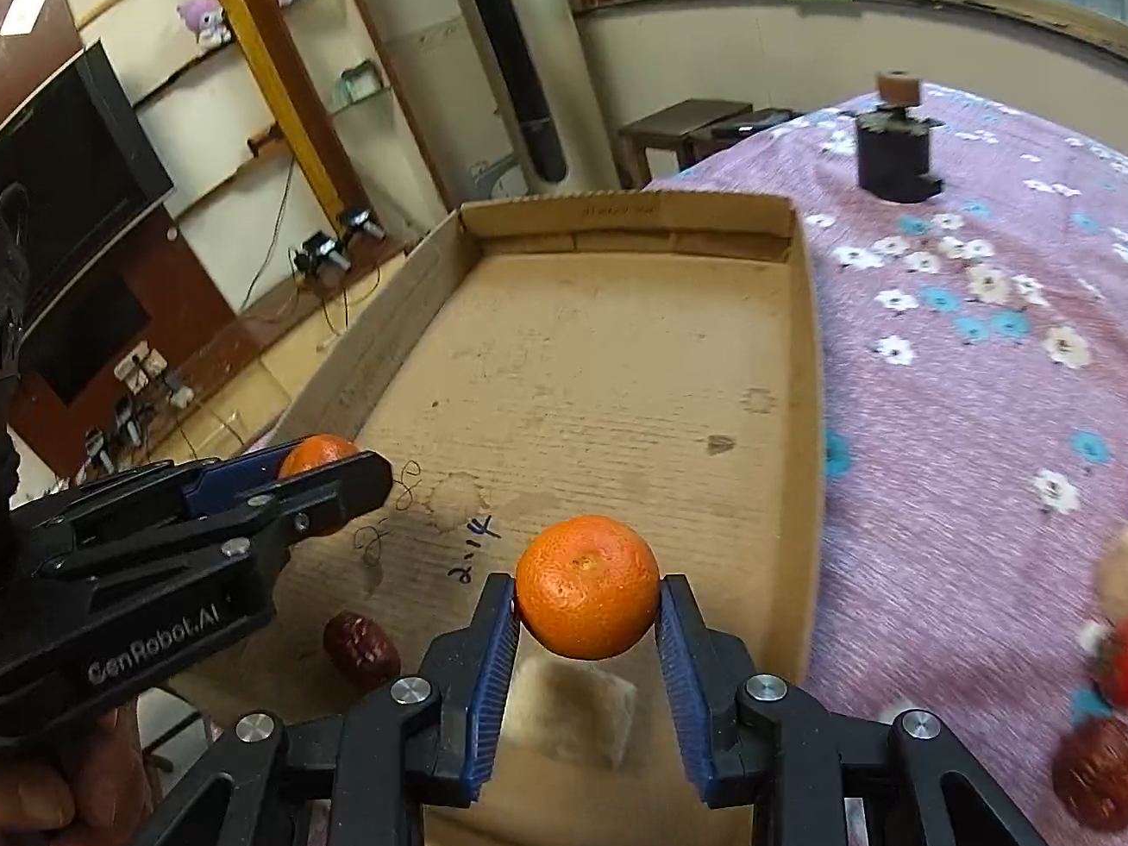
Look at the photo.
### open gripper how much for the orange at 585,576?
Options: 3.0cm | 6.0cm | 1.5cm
3.0cm

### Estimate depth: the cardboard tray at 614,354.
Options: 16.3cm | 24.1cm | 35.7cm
24.1cm

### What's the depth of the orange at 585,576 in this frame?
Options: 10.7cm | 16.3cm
10.7cm

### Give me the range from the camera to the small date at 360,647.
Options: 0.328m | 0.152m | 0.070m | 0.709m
0.152m

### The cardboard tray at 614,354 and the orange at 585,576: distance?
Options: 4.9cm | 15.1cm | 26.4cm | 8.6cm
15.1cm

